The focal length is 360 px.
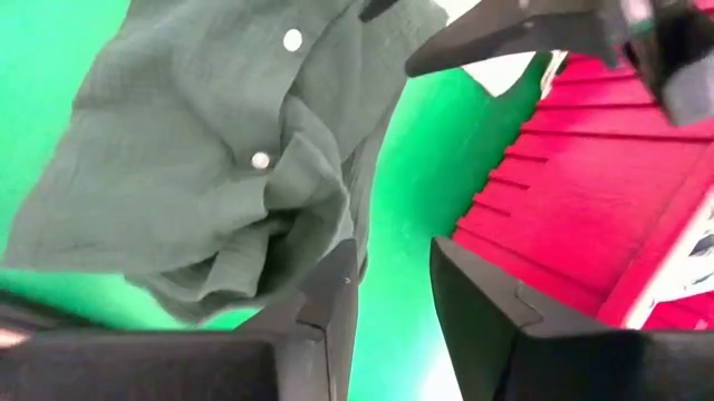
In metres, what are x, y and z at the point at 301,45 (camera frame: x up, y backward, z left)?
(0.115, -0.264, 0.041)

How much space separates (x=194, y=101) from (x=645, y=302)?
0.328m

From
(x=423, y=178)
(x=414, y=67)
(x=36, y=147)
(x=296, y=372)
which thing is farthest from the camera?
(x=423, y=178)

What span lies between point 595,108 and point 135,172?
1.286 ft

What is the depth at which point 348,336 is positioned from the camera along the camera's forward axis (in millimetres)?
85

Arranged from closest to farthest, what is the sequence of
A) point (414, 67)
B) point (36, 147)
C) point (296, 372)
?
point (296, 372)
point (414, 67)
point (36, 147)

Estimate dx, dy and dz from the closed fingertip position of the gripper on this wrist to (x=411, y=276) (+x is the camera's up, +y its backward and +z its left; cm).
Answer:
(-6.6, -29.8, -5.0)

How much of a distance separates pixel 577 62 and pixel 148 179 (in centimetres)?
42.8

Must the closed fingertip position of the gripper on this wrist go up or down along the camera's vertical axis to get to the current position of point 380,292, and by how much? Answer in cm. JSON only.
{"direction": "down", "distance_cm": 8.1}

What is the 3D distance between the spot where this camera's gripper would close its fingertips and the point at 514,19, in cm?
11.8

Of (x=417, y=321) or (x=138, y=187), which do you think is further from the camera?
(x=417, y=321)

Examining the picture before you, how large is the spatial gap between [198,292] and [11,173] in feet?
0.517

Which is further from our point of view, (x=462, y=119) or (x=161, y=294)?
(x=462, y=119)

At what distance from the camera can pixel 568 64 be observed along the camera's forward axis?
15.66 inches

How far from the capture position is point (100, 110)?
0.771ft

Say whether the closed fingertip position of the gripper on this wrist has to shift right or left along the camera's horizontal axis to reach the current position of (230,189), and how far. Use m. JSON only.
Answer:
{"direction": "left", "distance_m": 0.094}

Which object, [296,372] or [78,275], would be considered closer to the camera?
[296,372]

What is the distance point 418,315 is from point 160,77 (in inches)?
13.90

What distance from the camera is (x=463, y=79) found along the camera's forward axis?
37.4 centimetres

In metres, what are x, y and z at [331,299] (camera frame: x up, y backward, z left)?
(-0.018, -0.068, 0.005)

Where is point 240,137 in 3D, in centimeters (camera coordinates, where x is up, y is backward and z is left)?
(4.5, -25.1, 8.1)

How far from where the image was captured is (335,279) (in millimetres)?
77

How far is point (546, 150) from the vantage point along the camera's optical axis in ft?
1.184

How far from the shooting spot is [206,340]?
3.5cm

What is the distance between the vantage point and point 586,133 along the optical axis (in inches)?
13.04

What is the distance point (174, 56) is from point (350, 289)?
22.5 cm

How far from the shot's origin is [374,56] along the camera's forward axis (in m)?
0.294
